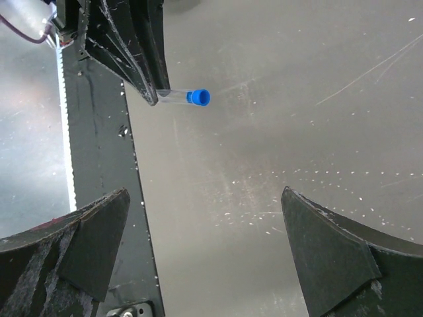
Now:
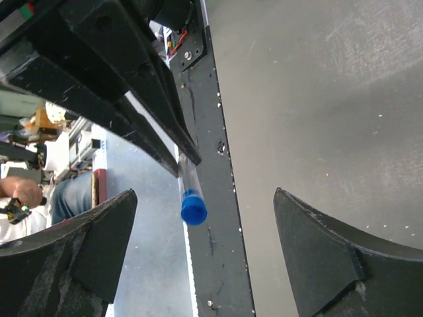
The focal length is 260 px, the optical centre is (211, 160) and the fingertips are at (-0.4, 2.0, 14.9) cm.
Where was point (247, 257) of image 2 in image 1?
[149, 227]
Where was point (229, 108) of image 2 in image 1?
[133, 98]
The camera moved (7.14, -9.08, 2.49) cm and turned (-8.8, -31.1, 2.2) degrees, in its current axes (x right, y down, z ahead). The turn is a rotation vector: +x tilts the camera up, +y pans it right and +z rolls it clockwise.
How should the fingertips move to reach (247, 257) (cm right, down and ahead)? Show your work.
Same point in image 1: (149, 227)
Lens distortion: small
Without the rotation = (149, 227) rotated by (8.8, 31.1, -2.2) degrees = (296, 185)
Disparity in y = 185 - 257 = -72 px
Pixels from centre = 185 - 160 = 25 px
Depth = (focal length * move down - pixels from centre * move ahead) / disparity = (260 * (-9.08) - 25 * 2.49) / (-72) = (-2360.8 - 62.25) / (-72) = -2423.05 / (-72) = 33.7 cm
Right of the camera = (x - centre x) * depth / focal length = (247 - 211) * 33.7 / 260 = 4.7 cm
Down from the camera = (y - centre y) * depth / focal length = (257 - 160) * 33.7 / 260 = 12.6 cm
From the fingertips = (right, down, depth) - fingertips = (4.7, 12.6, 33.7) - (-0.4, 2.0, 14.9) = (5.1, 10.6, 18.8) cm
If I closed now, would that point be between the fingertips? no
